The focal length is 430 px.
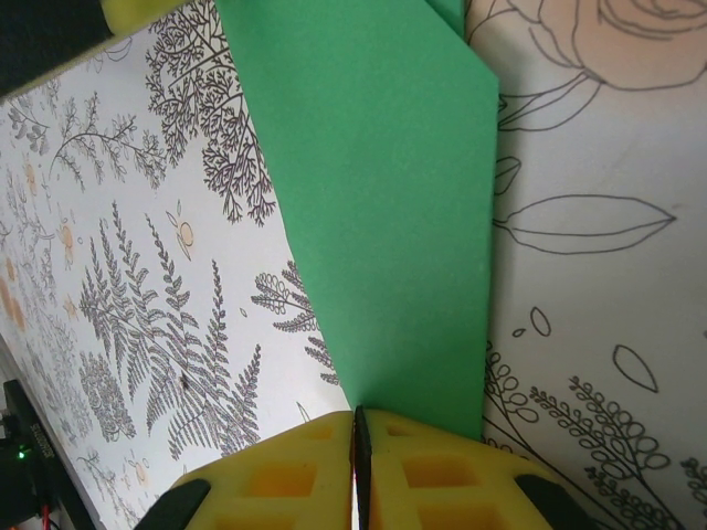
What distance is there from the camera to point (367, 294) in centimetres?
8.4

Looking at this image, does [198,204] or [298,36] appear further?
[198,204]

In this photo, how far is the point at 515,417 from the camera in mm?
71

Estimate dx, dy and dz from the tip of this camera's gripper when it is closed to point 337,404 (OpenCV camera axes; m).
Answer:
(-0.006, -0.003, 0.007)

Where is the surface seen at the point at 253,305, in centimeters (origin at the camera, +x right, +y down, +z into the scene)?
(-2.8, 1.1, 11.6)

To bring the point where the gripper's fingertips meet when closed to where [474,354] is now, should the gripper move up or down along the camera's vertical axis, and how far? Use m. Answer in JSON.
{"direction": "up", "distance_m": 0.021}

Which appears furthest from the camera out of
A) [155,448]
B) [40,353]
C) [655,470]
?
[40,353]

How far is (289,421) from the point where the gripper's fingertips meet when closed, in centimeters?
2.9

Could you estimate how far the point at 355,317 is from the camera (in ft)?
0.29

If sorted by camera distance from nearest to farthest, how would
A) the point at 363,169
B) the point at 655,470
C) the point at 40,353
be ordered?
the point at 655,470 < the point at 363,169 < the point at 40,353

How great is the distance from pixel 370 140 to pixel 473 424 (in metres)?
0.05

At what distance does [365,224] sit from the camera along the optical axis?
8.1 cm

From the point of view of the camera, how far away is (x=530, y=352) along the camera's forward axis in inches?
2.63

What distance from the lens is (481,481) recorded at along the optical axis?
62 mm

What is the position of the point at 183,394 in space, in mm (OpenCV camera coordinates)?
(-63, 47, 156)

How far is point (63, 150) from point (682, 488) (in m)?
0.24

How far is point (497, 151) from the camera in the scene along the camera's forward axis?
0.06m

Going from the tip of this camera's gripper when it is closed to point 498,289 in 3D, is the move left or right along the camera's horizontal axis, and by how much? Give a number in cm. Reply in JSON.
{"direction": "right", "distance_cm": 2.1}

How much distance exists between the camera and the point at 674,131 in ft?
0.16

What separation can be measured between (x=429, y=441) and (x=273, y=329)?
0.05m

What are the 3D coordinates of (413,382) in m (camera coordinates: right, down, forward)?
(0.011, 0.022, 0.081)

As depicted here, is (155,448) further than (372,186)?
Yes

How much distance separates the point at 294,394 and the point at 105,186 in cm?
12.1

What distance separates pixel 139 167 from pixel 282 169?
7.9 cm

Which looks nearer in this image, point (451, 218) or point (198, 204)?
point (451, 218)

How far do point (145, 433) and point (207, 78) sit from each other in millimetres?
160

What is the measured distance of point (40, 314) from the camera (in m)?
0.29
